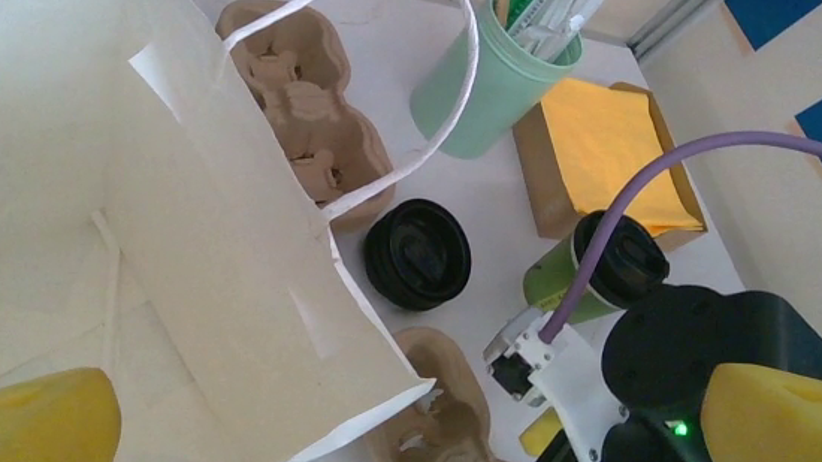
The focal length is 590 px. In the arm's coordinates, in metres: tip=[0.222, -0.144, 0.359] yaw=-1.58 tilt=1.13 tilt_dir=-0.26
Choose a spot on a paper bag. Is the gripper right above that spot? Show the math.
Paper bag: pixel (147, 196)
Where the gripper would land: below the image
Offset right in the image ≈ -0.047 m
Offset up in the image ≈ 0.158 m
Image right, in the arm's axes = (cos(yaw), sin(yaw)) = (cos(-1.58), sin(-1.58)) = (-0.009, -1.000)
Image up, in the arm's axes = (-sin(yaw), cos(yaw)) = (1.000, -0.009)
Move = offset right · image right + offset up · image up = -0.047 · (-0.009, -1.000) + 0.158 · (1.000, -0.009) = (0.158, 0.046) m
New position = tip + move = (0.222, -0.144) + (0.158, 0.046) = (0.380, -0.098) m
Distance to move = √(0.158² + 0.046²) = 0.165 m
Lined up (within 0.02 m)? 0.165 ≥ 0.02, so no
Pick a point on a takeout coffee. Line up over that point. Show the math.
Takeout coffee: pixel (631, 257)
Where the gripper would land: below the image
Offset right in the image ≈ 0.321 m
Offset up in the image ≈ 0.201 m
Image right, in the arm's axes = (cos(yaw), sin(yaw)) = (cos(-1.58), sin(-1.58)) = (-0.009, -1.000)
Image up, in the arm's axes = (-sin(yaw), cos(yaw)) = (1.000, -0.009)
Move = offset right · image right + offset up · image up = 0.321 · (-0.009, -1.000) + 0.201 · (1.000, -0.009) = (0.198, -0.323) m
New position = tip + move = (0.222, -0.144) + (0.198, -0.323) = (0.420, -0.467) m
Distance to move = √(0.198² + (-0.323)²) = 0.379 m
Lined up to begin with (within 0.02 m)? 0.379 ≥ 0.02, so no
